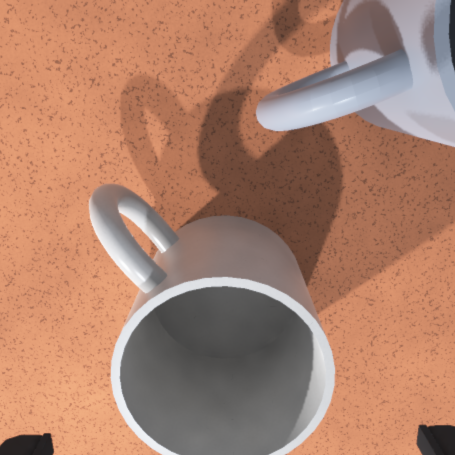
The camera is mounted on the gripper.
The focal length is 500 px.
Say which of the mug located at (214, 342) and the mug located at (408, 71) is closer to the gripper's fingertips.
The mug located at (408, 71).
Give the vertical distance between the gripper's pointing direction and the surface at (335, 142) in the hand-mounted camera view.
Up 3.9 centimeters.
Can you tell me the distance from the gripper's fingers to the surface at (199, 429)?
About 10.8 centimeters.
Looking at the image, is the surface at (335, 142) situated on the gripper's left or right?
Right.
Say how the jaws should travel, in their own frame, to arrive at the surface at (225, 13).
Left 0.2 centimeters, up 8.9 centimeters and forward 14.7 centimeters.
